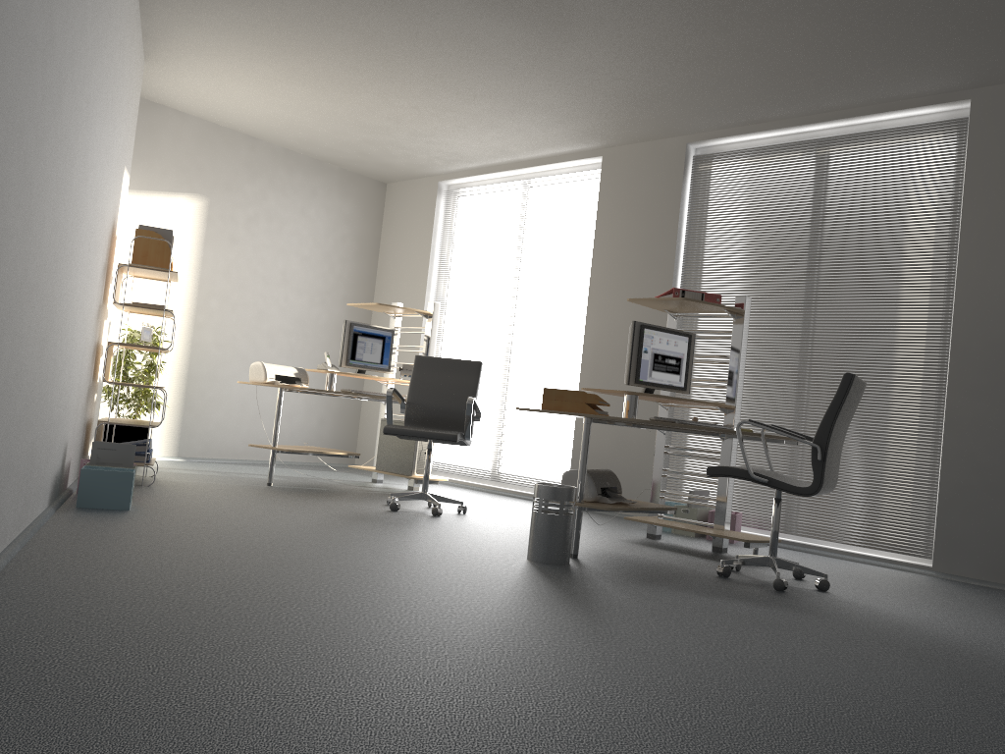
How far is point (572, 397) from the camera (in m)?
4.592
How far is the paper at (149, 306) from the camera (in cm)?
587.6
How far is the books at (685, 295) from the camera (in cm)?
533.6
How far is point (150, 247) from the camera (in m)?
5.682
